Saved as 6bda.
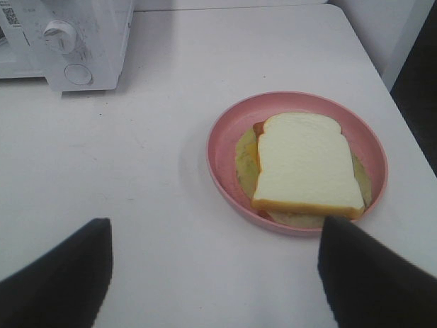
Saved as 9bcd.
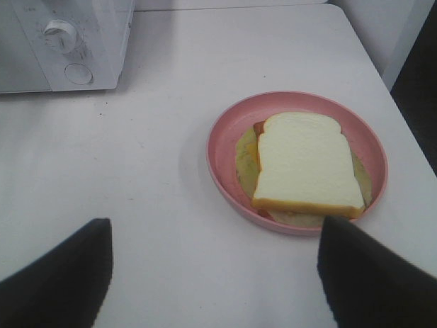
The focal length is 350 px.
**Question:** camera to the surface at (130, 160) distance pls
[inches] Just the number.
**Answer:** 17.8

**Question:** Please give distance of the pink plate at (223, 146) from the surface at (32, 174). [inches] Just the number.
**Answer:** 9.4

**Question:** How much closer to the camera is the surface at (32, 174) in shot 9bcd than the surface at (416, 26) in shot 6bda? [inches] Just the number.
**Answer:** 2.9

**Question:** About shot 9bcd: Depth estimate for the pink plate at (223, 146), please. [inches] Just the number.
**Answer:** 17.8

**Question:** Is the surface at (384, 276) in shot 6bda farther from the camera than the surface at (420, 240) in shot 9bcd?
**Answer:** nope

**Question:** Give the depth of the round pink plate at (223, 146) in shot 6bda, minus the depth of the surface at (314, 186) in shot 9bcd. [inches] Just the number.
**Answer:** 3.5

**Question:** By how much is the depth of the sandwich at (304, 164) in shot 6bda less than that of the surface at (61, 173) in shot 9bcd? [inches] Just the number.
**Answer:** 2.3

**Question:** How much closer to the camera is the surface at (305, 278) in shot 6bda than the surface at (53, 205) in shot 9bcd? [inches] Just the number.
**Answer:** 2.2

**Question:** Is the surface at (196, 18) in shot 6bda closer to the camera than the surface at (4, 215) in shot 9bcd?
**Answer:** nope

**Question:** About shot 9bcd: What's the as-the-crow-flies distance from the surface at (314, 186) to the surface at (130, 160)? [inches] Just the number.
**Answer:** 9.0

